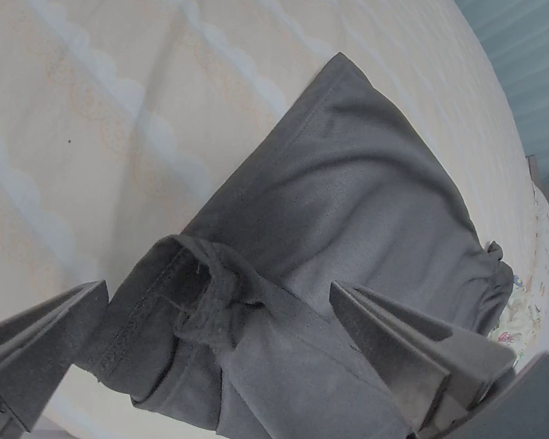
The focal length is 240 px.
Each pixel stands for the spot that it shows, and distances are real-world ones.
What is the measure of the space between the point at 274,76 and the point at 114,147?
4.66 inches

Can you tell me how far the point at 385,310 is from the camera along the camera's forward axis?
3.12 inches

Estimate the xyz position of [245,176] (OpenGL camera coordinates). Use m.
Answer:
(-0.016, 0.025, -0.134)

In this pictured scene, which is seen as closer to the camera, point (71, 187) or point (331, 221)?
point (71, 187)

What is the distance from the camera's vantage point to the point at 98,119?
0.09 m

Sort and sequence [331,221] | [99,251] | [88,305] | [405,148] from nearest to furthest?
[88,305] → [99,251] → [331,221] → [405,148]

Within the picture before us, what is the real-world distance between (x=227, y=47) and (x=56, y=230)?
0.15 m

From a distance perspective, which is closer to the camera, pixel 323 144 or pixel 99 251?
pixel 99 251

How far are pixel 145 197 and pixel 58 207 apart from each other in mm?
45

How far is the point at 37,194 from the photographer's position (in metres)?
0.08

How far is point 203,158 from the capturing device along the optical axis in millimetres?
124

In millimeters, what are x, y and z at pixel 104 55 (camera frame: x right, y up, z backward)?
(-94, 92, -90)

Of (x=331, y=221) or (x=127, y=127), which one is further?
(x=331, y=221)

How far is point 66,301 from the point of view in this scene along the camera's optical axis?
0.06 m

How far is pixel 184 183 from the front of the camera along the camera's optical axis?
0.12m

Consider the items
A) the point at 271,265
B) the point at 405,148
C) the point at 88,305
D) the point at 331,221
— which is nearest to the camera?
the point at 88,305

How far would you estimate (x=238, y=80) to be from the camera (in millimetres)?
135

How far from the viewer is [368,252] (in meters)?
0.18

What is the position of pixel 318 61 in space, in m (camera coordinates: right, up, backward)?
(0.042, 0.128, -0.171)

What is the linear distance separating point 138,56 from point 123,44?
1.4cm

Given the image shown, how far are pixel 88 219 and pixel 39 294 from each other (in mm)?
48

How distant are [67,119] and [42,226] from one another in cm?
5.8

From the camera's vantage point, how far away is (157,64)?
0.351 ft
